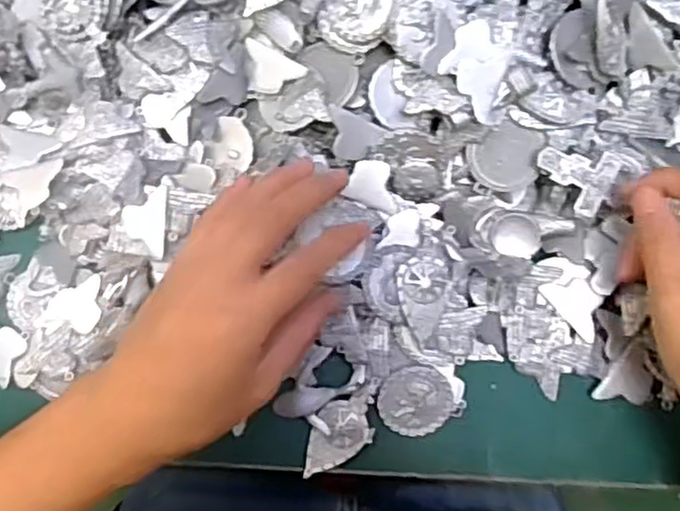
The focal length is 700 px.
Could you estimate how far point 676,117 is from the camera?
36.9cm

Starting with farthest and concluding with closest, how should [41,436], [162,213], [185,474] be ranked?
[185,474] > [162,213] > [41,436]

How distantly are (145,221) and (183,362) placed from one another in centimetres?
9.6

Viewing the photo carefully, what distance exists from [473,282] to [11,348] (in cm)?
24.4

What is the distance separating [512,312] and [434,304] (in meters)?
0.048

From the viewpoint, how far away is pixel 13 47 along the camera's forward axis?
1.133 feet

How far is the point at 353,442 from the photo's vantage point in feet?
1.180

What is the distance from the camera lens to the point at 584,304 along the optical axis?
14.62 inches

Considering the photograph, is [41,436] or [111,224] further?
[111,224]

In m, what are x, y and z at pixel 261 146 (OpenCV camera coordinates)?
(-0.041, -0.057, 0.365)

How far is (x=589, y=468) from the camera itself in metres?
0.376

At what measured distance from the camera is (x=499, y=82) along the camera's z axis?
1.111 ft

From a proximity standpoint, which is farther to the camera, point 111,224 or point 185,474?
point 185,474

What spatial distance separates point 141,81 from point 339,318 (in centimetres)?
15.7

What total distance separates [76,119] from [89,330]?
0.110 meters

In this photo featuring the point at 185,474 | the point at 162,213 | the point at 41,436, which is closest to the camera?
the point at 41,436

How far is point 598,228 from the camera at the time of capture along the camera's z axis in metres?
0.375

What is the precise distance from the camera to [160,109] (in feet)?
1.167

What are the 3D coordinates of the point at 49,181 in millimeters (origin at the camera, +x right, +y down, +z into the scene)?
(-148, -38, 348)

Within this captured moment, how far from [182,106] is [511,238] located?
18.3 cm

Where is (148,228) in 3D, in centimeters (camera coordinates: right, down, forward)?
(-9.7, -1.3, 35.1)

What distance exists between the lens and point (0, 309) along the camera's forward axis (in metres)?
0.371

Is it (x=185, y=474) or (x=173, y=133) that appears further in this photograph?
(x=185, y=474)
